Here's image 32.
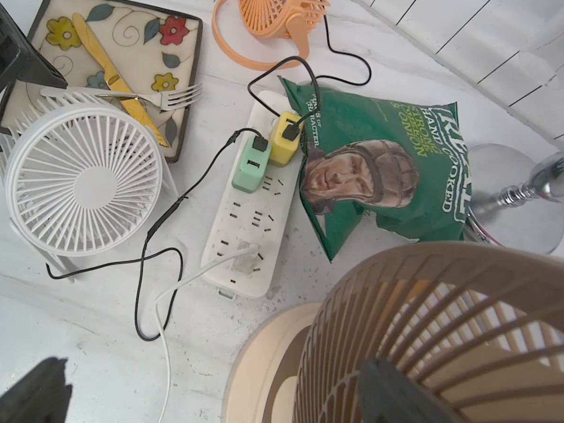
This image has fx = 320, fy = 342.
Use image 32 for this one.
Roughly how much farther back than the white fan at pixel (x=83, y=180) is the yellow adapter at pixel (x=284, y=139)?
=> 10.4 centimetres
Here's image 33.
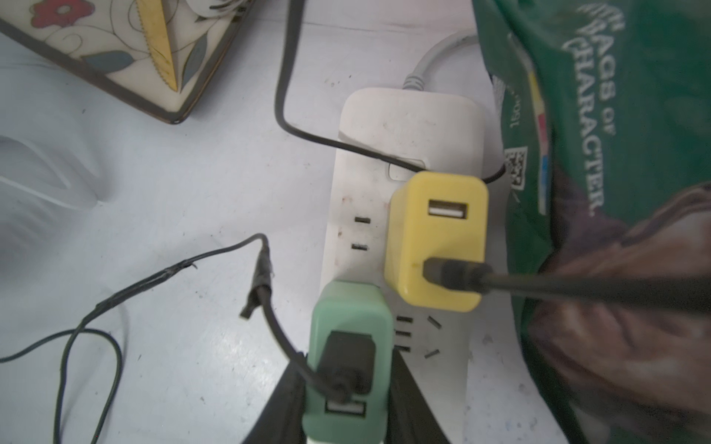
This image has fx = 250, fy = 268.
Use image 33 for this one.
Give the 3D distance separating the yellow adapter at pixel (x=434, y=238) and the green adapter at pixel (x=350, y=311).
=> 3.5 centimetres
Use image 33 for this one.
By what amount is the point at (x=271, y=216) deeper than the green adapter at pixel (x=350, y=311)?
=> 7.7 centimetres
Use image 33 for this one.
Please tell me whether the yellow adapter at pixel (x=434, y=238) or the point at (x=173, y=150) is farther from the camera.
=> the point at (x=173, y=150)
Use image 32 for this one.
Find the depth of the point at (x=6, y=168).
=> 19.0 centimetres
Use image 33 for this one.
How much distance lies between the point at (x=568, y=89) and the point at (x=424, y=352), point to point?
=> 11.3 centimetres
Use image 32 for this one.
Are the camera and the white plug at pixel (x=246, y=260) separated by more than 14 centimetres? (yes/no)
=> yes
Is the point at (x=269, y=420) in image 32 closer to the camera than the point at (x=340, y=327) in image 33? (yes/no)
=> no
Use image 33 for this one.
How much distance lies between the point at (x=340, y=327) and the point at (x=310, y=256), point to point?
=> 7.7 centimetres
